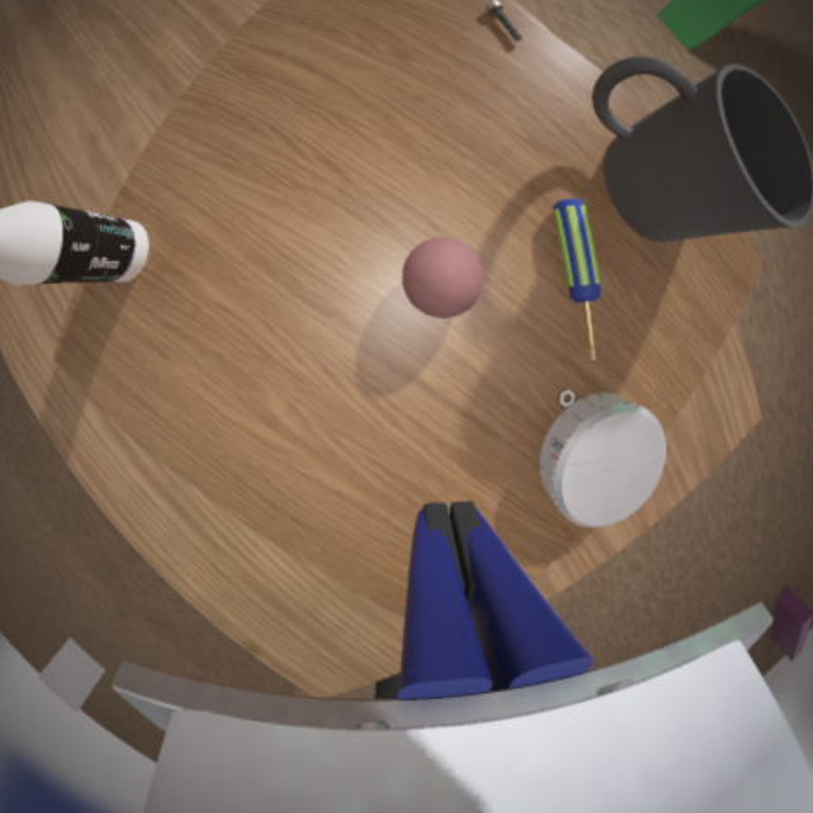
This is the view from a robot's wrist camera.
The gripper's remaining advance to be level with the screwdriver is 12.8cm.
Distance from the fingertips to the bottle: 21.0cm.
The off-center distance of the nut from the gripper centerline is 10.2cm to the right.
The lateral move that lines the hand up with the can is 11.4cm to the right.
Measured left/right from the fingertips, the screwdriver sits 9.4cm to the right.
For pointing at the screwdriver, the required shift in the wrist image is up.
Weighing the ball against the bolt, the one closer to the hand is the ball.
